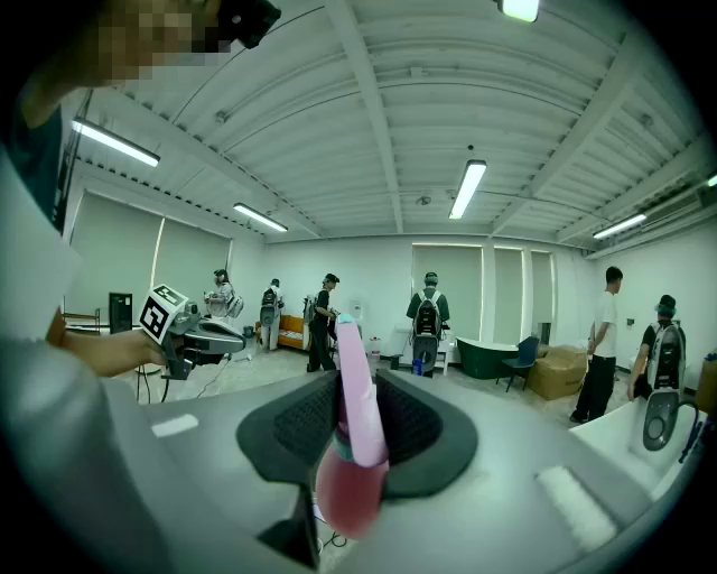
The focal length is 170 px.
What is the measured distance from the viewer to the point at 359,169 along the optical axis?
1957 mm

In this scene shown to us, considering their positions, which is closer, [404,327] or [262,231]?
[404,327]

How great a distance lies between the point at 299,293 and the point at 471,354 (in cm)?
410.2

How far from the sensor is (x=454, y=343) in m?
3.131

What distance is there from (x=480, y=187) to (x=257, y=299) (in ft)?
19.130

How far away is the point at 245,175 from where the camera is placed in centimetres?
191.6

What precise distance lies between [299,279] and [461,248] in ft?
13.194

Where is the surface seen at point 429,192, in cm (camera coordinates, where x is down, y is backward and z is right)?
(-136.6, -213.1, 102.5)

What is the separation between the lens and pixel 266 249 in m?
4.804

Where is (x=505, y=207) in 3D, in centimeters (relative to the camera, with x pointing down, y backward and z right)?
(-138.0, -221.4, 254.9)

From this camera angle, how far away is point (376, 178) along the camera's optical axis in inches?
83.47

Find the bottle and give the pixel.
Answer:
(354, 448)

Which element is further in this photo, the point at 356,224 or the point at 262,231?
the point at 262,231

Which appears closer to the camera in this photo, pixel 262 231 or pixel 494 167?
pixel 494 167

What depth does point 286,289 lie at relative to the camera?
4467 millimetres

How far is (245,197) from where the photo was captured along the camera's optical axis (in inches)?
101.18

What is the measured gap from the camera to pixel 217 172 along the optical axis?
1552 mm

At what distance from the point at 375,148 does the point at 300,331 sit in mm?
3851
